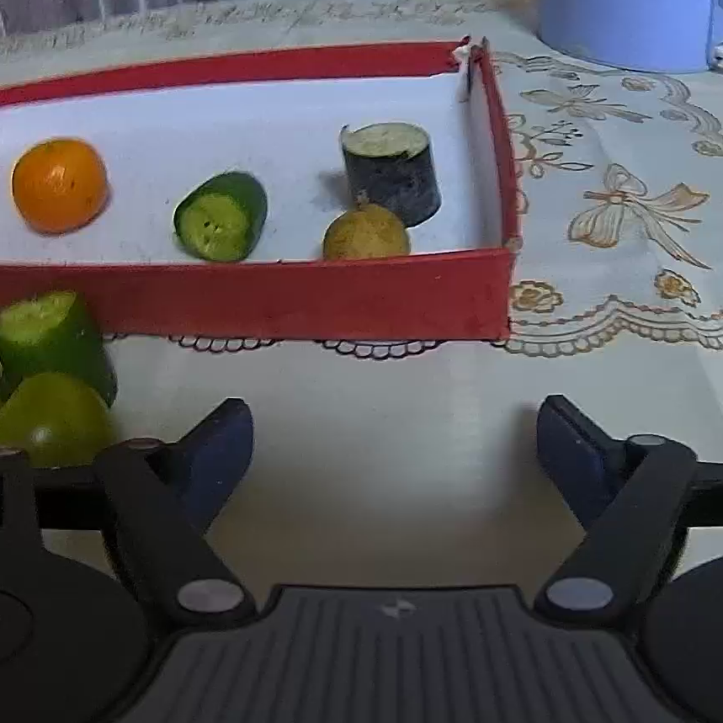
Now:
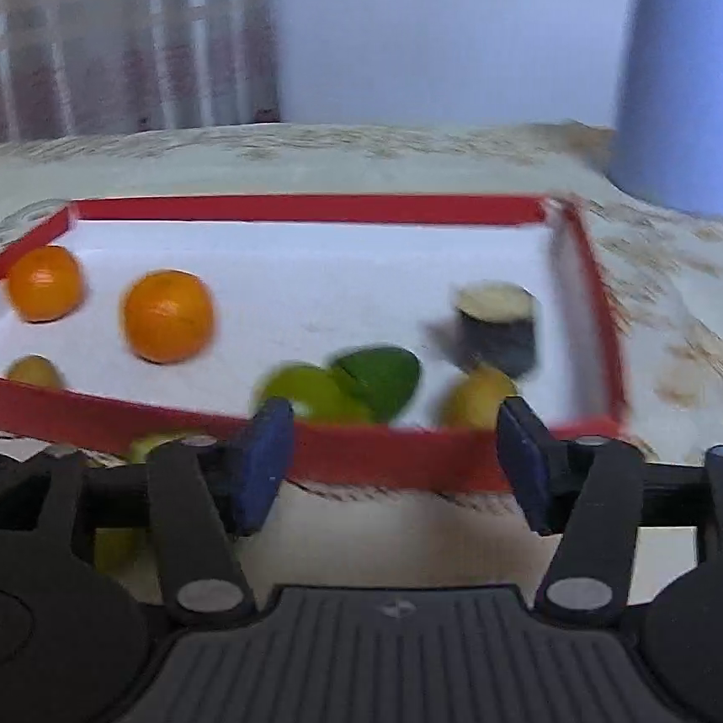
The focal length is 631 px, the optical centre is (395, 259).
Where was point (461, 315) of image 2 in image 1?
[349, 155]
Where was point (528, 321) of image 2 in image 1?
[423, 159]
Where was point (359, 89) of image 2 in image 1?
out of view
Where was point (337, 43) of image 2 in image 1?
out of view
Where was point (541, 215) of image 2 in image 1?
[453, 64]
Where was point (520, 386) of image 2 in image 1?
[417, 230]
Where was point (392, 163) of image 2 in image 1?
[312, 30]
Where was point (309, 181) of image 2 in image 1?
[225, 52]
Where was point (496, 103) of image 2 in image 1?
out of view
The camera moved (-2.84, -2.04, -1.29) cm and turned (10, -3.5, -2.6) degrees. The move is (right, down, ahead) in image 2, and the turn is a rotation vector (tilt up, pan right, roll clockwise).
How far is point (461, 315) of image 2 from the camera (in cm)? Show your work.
Match in image 1: (349, 155)
Lens distortion: small
Corrected for the turn = (349, 155) rotated by (-10, 3.5, 2.6) degrees = (390, 265)
Parallax in x = 390 - 461 = -71 px
Pixels from centre = 390 - 395 = -5 px
Depth = (focal length * move right - pixels from centre * move ahead) / parallax = (631 * (-2.84) - (-5) * (-1.29)) / (-71) = (-1792.04 - 6.45) / (-71) = -1798.49 / (-71) = 25.3 cm
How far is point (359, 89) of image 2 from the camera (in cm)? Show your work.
Match in image 1: out of view, so can't triangulate
Depth by eye: about 128.5 cm
